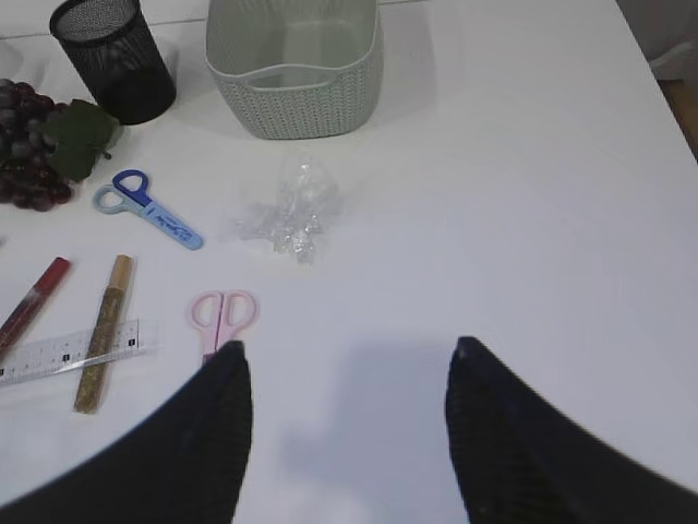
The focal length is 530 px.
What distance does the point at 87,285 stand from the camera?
45.8 cm

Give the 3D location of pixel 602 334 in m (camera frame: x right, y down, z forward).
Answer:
(0.188, 0.070, 0.403)

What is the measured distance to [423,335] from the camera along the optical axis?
414mm

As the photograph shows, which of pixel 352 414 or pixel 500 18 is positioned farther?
pixel 500 18

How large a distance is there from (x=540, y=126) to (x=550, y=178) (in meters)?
0.06

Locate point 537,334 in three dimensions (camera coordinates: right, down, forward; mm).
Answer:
(141, 71, 407)

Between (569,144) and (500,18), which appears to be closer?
(569,144)

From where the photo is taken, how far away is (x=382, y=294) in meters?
0.43

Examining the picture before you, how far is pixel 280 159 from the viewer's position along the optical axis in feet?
1.70

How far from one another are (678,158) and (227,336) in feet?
1.38

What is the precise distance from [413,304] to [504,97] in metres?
0.24

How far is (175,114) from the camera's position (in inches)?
22.04

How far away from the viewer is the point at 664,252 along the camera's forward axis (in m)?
0.43

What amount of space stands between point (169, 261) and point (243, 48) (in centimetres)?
25.1

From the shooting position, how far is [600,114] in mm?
514

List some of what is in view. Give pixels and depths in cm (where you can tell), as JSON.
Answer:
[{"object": "basket", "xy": [291, 64]}, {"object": "plastic sheet", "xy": [287, 216], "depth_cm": 48.0}]

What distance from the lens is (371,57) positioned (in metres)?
0.46
